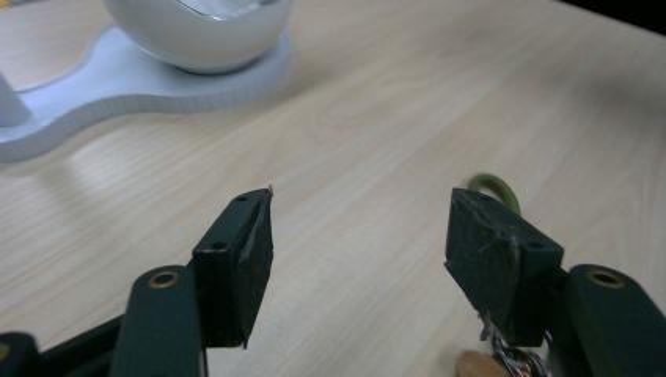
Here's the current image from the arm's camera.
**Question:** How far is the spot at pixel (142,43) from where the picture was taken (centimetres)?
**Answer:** 23.5 centimeters

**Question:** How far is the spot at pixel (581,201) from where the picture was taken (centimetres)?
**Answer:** 22.9 centimeters

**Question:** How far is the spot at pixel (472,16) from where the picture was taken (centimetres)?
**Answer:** 41.8 centimeters

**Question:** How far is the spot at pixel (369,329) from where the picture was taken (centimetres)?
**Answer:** 16.2 centimeters

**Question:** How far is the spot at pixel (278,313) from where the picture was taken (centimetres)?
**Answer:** 16.3 centimeters

